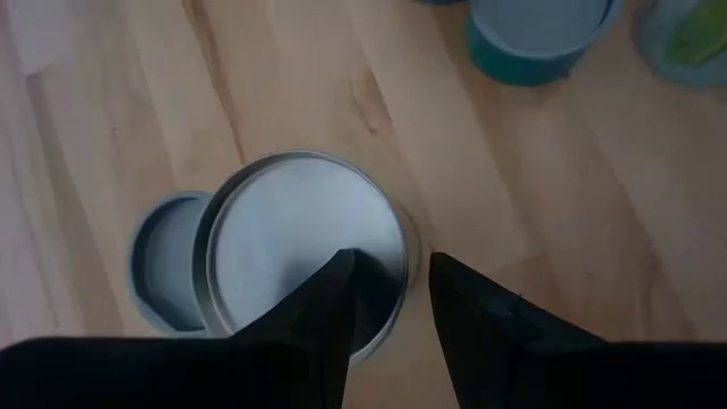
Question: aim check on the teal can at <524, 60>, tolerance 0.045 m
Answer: nope

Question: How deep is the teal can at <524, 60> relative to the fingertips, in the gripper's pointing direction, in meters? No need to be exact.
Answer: about 0.08 m

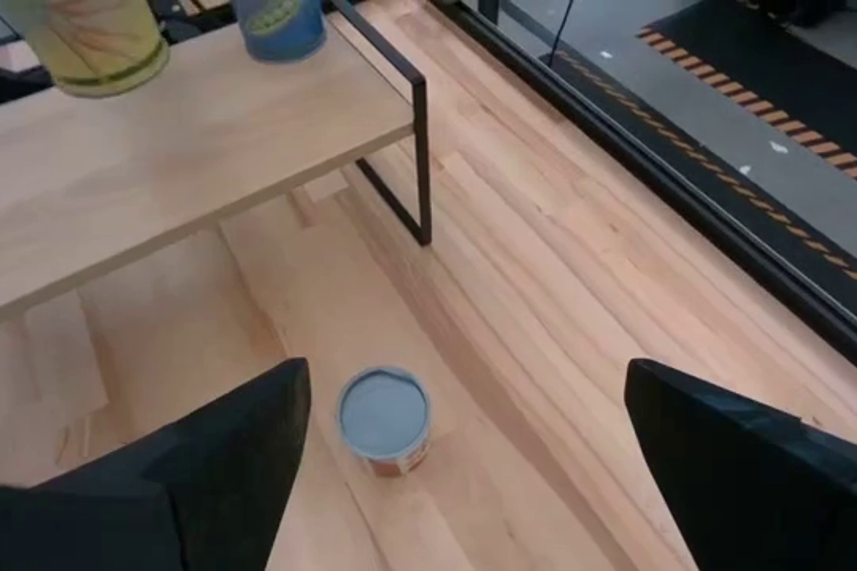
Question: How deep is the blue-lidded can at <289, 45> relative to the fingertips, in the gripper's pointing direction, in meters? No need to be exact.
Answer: about 0.35 m

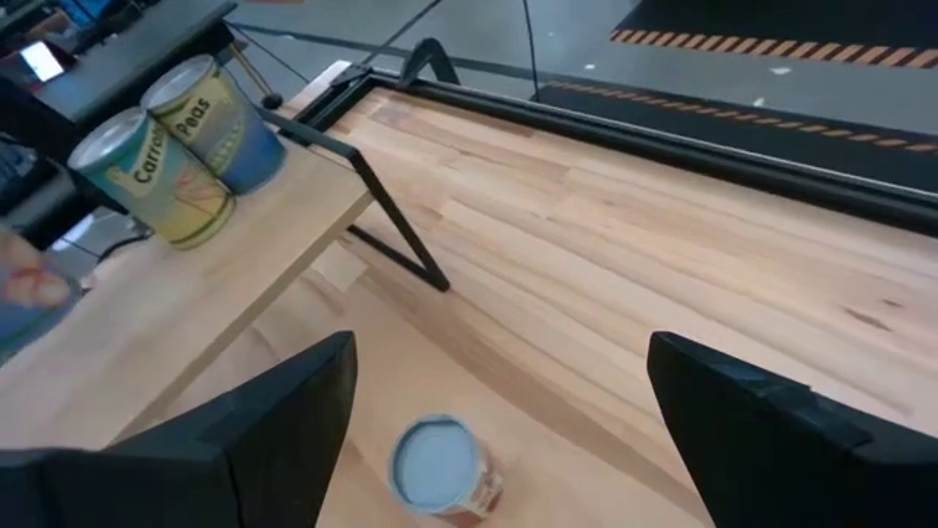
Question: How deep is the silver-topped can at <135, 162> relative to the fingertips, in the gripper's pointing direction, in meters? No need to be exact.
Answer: about 0.26 m

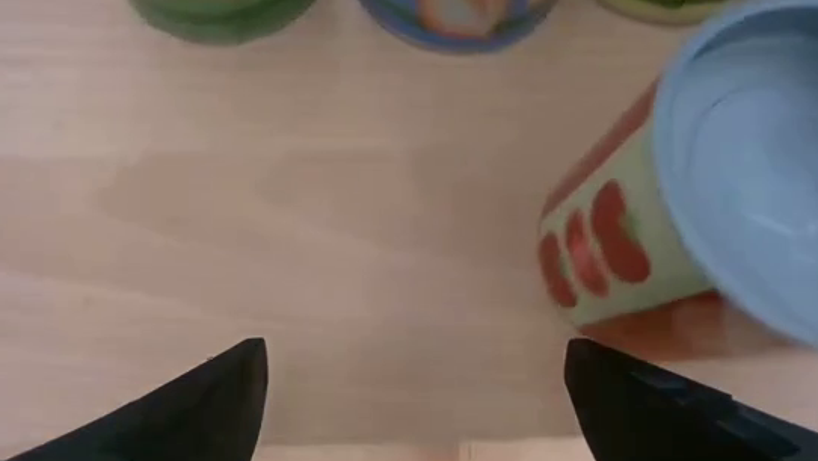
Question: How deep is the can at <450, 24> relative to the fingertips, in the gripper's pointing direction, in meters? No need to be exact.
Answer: about 0.06 m

